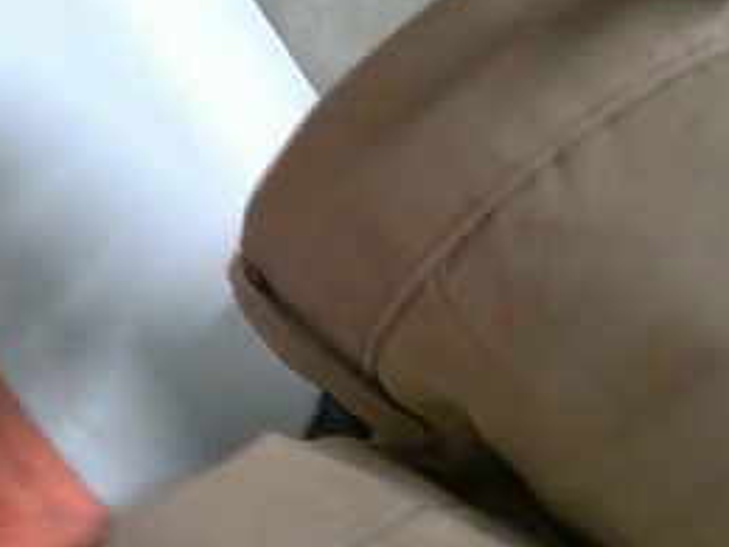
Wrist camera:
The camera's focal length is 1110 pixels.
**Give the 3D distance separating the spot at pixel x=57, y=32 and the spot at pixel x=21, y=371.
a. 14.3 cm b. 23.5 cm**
a.

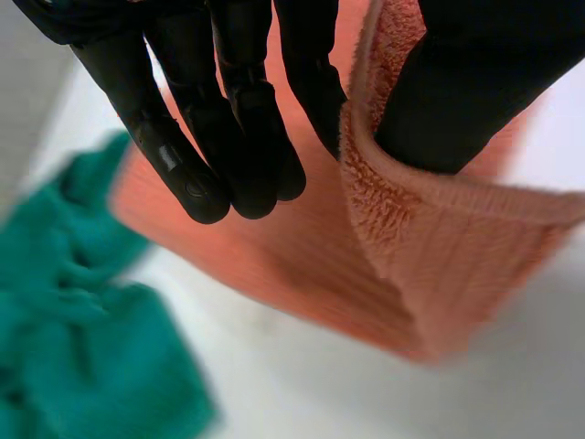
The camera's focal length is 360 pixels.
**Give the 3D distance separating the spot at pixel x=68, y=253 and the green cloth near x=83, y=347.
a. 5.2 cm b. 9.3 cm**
b.

